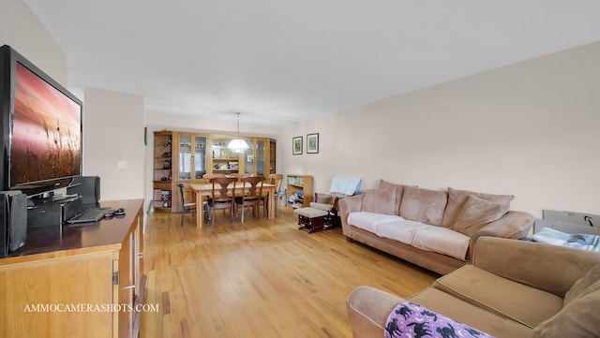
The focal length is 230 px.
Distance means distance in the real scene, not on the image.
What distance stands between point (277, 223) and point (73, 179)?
3114 millimetres

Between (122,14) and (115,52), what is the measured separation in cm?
78

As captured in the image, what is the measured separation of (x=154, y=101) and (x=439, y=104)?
4.56m

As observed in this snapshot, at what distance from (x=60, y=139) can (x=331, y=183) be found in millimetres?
4095

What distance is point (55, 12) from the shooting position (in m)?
1.64

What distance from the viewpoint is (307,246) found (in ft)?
10.4

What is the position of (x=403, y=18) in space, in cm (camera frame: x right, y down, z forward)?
(78, -114, 170)

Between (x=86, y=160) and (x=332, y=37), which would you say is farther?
(x=86, y=160)

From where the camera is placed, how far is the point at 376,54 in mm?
2258

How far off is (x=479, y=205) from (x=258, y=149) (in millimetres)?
5230

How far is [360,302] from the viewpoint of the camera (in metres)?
0.96

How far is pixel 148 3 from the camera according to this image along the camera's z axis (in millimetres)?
1538

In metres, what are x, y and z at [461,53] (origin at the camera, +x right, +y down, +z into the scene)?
(1.61, -1.14, 2.24)

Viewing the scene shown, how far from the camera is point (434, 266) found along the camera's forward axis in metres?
2.32

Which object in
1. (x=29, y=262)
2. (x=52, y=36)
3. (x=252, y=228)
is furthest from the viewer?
(x=252, y=228)

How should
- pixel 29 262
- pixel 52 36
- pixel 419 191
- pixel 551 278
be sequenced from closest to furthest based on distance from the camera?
pixel 29 262 < pixel 551 278 < pixel 52 36 < pixel 419 191

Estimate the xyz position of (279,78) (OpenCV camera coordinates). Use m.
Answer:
(-0.26, -1.17, 2.89)

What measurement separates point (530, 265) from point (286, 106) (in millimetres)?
3785

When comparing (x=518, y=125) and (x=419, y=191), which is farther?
(x=419, y=191)

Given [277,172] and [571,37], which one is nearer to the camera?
[571,37]

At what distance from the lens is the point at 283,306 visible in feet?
6.06

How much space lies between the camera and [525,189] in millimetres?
2387

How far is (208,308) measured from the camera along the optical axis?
5.94 feet
